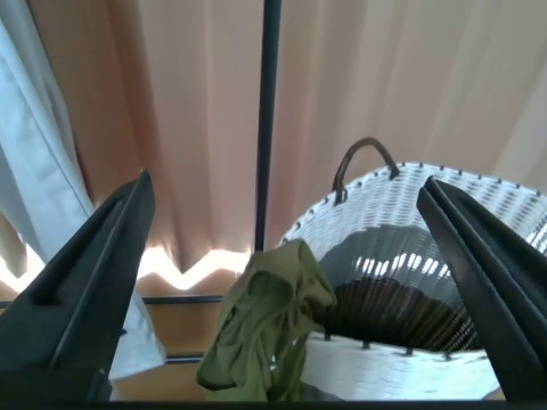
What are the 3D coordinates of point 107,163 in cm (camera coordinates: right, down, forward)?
(-36.2, -9.0, 79.2)

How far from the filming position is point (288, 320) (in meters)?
0.42

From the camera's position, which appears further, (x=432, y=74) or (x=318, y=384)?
(x=432, y=74)

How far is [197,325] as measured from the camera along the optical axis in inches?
33.50

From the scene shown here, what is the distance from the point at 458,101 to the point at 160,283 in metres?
0.81

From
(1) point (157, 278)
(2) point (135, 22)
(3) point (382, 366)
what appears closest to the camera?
(3) point (382, 366)

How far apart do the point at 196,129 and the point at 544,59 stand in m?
0.70

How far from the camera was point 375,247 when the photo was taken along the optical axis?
82.9cm

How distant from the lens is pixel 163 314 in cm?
85.5

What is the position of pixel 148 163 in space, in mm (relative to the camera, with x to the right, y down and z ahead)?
(-280, -93, 819)

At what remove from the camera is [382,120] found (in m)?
0.86

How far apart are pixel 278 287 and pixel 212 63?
478 millimetres

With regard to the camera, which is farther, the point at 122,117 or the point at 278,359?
the point at 122,117

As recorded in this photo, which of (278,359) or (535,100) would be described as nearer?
(278,359)

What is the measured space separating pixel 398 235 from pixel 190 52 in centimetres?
56.7

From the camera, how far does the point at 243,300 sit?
1.375 feet

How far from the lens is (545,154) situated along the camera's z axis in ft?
2.82

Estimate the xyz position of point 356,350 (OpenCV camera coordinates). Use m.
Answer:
(0.092, 0.163, 0.417)

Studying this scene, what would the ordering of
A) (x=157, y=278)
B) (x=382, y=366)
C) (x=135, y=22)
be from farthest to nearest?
1. (x=157, y=278)
2. (x=135, y=22)
3. (x=382, y=366)

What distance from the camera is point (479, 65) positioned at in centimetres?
75.0

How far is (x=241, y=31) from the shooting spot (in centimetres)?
67.5

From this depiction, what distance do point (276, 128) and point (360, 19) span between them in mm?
268

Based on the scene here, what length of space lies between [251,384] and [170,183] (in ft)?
1.79
